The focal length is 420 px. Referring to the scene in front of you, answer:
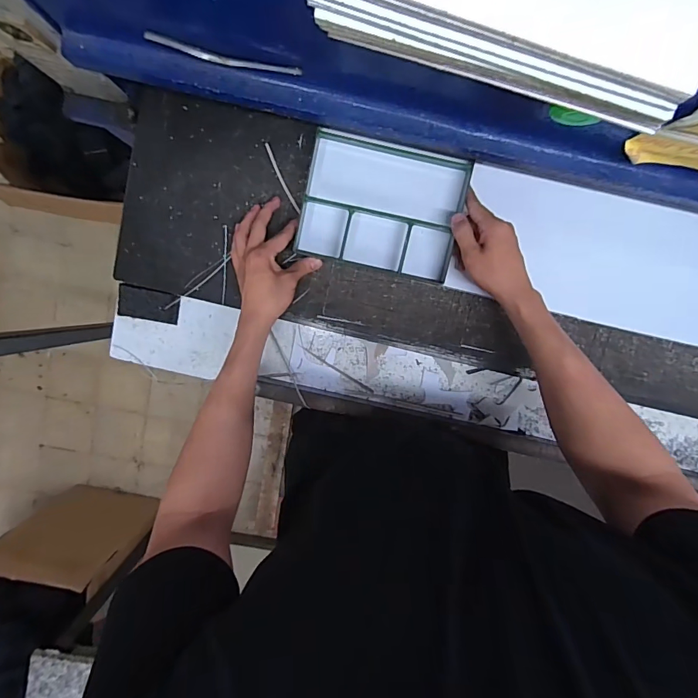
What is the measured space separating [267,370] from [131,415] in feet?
4.06

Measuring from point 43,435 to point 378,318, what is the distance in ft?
5.45

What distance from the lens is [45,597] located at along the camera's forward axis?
127.9 centimetres

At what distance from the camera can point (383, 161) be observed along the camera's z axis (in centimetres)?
57.0

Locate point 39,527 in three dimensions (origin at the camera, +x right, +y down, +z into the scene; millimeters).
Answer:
(-1007, 580, 1359)

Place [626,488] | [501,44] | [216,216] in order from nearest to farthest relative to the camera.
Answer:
1. [501,44]
2. [626,488]
3. [216,216]

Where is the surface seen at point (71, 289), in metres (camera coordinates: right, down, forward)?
(-1.060, -0.227, 1.597)

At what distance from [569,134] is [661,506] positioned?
361 millimetres

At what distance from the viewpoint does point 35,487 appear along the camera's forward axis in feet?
5.53

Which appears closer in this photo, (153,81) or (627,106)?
(627,106)

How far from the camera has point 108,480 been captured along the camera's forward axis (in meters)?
1.61

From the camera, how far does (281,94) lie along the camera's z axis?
1.406ft

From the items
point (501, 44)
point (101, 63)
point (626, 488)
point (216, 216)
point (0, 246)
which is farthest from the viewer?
point (0, 246)

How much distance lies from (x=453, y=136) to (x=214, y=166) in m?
0.33

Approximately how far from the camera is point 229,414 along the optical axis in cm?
47.5

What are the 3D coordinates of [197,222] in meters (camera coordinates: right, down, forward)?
(-0.210, -0.176, 0.581)

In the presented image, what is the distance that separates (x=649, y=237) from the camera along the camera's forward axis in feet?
3.95

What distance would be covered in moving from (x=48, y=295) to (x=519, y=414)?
1.70 meters

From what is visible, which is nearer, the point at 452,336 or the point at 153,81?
the point at 153,81

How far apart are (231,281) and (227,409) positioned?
0.20 m

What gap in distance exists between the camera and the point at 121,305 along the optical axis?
610 millimetres

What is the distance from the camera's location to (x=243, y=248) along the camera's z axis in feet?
1.81

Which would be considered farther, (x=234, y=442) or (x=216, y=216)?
(x=216, y=216)
